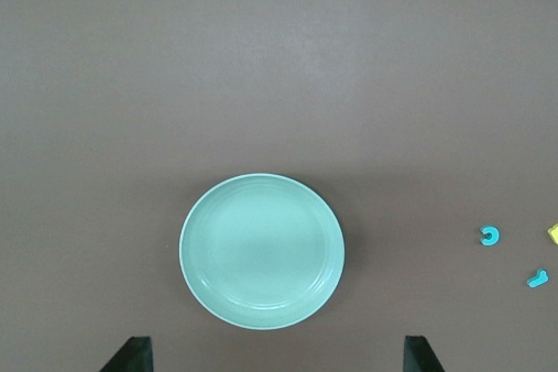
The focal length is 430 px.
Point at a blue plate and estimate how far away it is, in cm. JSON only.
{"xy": [262, 242], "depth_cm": 53.1}
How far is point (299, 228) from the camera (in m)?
0.53
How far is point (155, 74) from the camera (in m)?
0.50
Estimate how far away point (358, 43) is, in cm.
49.4
